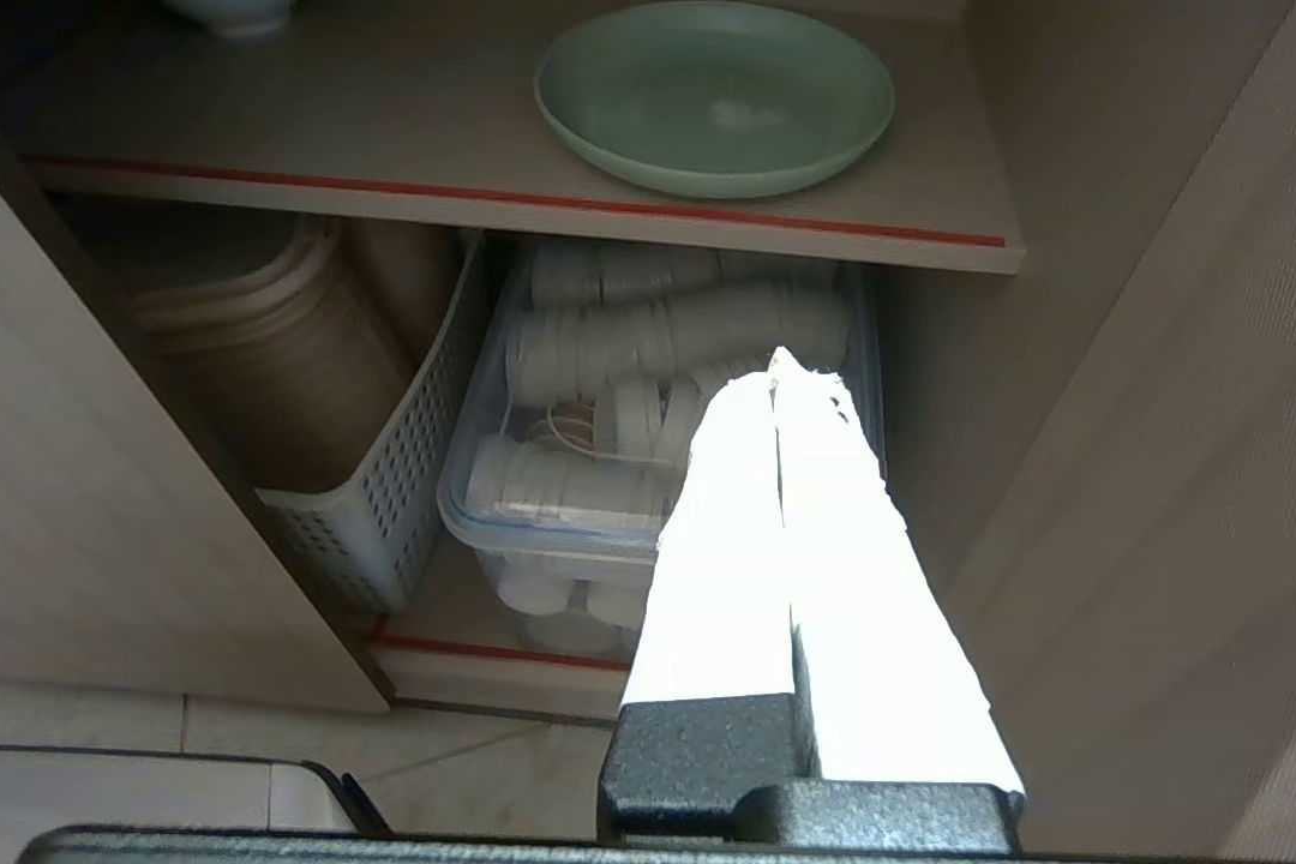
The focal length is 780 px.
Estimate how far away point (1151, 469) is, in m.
0.26
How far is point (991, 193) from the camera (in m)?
0.41
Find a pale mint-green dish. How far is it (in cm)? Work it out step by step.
Location: (720, 100)
Edge pixels: (537, 99), (893, 99)
Size in the image = 893 - 537 = 356 px
True size ≈ 19.9 cm
Distance from the camera = focal length * true size / size in the image = 780 * 19.9 / 356 = 43.6 cm
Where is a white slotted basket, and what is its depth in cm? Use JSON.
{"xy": [363, 526], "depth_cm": 58.6}
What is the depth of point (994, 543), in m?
0.39
